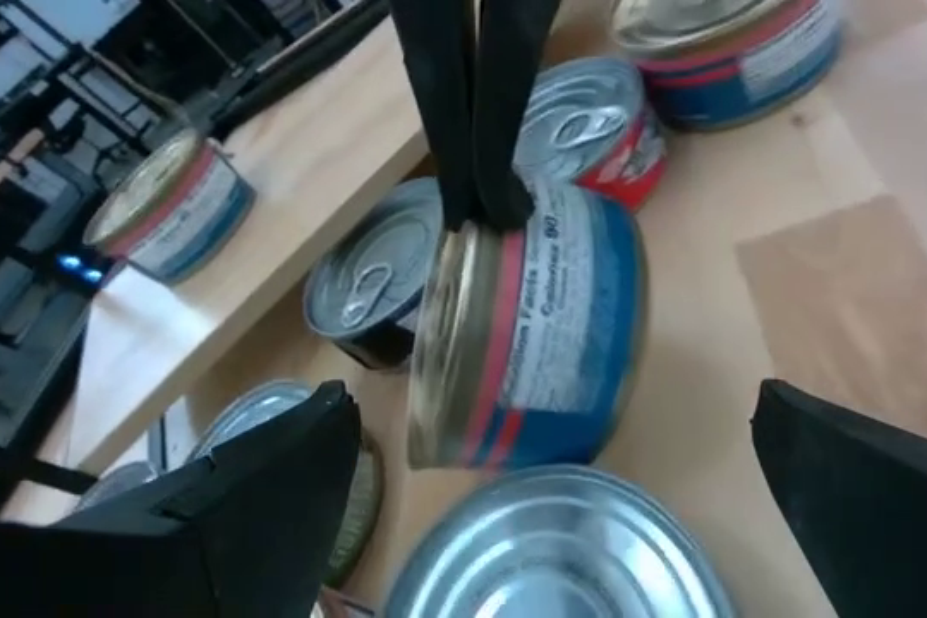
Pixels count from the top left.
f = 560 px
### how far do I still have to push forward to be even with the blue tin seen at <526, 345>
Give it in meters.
0.012

